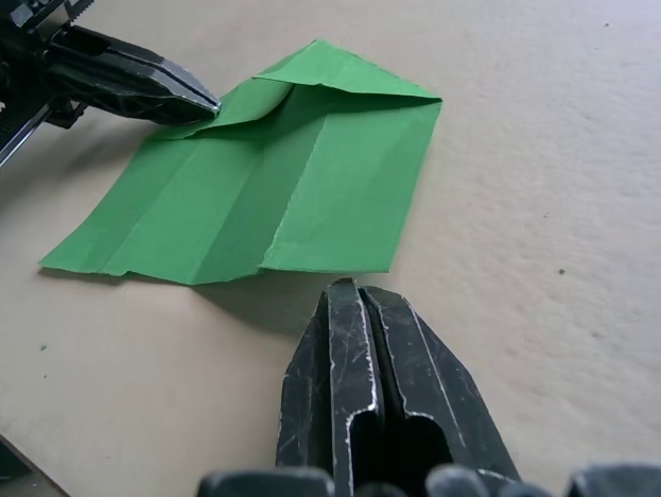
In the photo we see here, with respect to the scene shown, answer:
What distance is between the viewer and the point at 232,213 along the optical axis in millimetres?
155

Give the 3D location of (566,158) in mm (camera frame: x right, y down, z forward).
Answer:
(66, -25, 116)

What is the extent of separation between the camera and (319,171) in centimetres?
12.8

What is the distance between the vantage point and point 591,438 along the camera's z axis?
0.079 m

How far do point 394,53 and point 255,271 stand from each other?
11.2cm

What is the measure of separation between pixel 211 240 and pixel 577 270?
116mm

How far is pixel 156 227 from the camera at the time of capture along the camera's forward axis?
0.163 m

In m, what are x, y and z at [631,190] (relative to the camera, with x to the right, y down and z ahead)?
(0.076, -0.015, 0.104)

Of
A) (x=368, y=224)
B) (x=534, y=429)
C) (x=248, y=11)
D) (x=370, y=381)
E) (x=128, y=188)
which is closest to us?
(x=370, y=381)

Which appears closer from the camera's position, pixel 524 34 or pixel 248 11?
pixel 524 34

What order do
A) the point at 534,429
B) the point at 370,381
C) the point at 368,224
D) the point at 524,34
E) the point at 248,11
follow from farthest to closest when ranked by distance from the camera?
the point at 248,11 > the point at 524,34 > the point at 368,224 > the point at 534,429 > the point at 370,381

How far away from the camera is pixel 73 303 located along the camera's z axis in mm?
159

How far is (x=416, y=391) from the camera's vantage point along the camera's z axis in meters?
0.061

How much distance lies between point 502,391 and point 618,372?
0.90 inches

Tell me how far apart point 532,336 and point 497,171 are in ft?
0.167

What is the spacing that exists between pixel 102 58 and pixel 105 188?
0.057m

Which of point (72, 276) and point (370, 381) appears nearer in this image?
point (370, 381)

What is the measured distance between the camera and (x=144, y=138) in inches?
8.16

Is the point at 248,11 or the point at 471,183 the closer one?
the point at 471,183

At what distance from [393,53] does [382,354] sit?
5.65 inches

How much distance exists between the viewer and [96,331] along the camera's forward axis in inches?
5.78

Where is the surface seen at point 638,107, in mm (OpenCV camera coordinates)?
(88, -40, 117)

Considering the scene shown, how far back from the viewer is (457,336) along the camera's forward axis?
0.099 m
